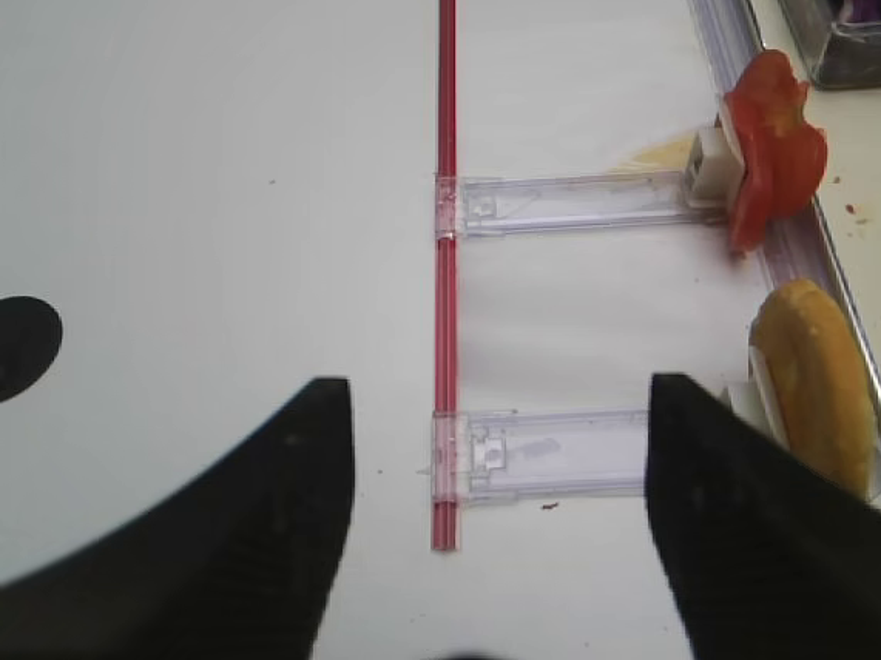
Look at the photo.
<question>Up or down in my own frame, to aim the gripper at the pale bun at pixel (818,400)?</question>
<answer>down</answer>
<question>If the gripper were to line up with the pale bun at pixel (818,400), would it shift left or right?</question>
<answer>right</answer>
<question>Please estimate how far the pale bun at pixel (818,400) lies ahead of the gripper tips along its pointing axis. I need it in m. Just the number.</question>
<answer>0.115</answer>
